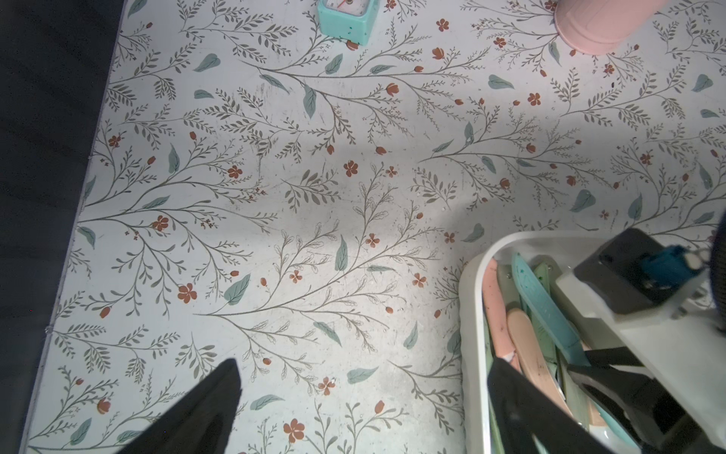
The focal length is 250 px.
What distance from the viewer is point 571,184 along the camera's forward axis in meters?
0.288

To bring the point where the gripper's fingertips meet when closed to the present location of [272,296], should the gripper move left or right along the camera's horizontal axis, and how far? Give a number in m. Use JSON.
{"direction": "left", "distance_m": 0.091}

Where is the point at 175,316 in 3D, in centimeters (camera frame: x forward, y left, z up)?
(25.3, 18.7, -8.4)

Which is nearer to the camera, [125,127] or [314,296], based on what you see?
[314,296]

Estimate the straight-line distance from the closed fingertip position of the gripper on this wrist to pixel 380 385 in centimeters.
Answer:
17.9

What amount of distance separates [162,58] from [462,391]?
18.81 inches

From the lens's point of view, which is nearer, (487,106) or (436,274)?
(436,274)

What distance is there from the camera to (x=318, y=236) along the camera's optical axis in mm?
270

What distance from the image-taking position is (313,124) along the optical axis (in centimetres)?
29.2

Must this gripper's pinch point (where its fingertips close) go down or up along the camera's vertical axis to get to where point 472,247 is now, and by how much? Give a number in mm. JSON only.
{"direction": "up", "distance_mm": 29}

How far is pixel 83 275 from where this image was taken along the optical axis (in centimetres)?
25.7

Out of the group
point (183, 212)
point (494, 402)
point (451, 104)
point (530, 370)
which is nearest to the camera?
point (494, 402)

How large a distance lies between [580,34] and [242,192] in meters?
0.435

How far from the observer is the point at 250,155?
28.4 cm

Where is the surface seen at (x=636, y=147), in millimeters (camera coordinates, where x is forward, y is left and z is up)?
(298, -322, 87)

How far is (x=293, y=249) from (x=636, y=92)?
0.448 m

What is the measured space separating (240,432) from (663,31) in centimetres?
65.9

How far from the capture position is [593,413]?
0.228 meters

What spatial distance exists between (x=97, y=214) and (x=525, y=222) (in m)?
0.459

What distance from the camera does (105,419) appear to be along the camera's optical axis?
0.236m

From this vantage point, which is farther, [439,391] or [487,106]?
[487,106]

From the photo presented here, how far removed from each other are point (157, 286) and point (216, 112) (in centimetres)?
18.7

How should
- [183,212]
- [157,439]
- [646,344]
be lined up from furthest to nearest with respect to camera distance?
[183,212] → [646,344] → [157,439]

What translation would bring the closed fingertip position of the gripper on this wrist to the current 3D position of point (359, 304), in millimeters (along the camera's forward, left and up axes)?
(164, 3, -24)

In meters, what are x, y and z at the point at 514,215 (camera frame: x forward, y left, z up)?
(0.280, -0.168, 0.011)

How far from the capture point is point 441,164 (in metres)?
0.288

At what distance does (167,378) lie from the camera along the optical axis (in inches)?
9.58
